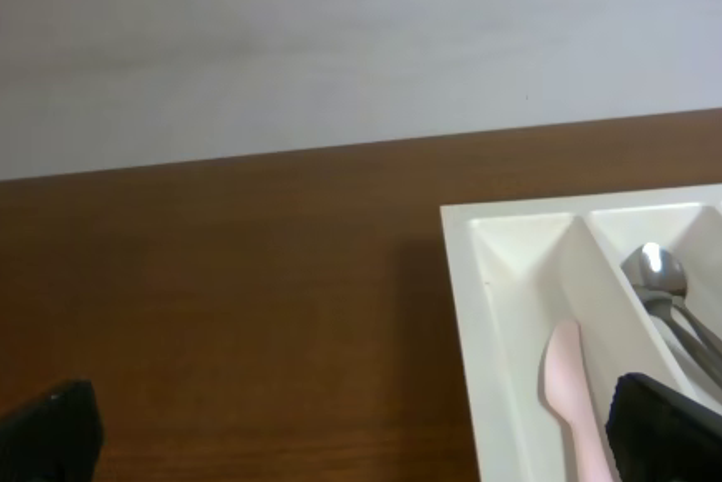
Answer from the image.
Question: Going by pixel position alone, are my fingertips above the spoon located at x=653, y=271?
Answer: no

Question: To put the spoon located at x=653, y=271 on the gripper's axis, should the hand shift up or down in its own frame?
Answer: down

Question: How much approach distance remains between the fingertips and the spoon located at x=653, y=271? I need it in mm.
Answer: 228 mm

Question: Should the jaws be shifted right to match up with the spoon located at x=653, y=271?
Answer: yes

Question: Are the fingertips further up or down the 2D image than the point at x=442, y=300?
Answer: down

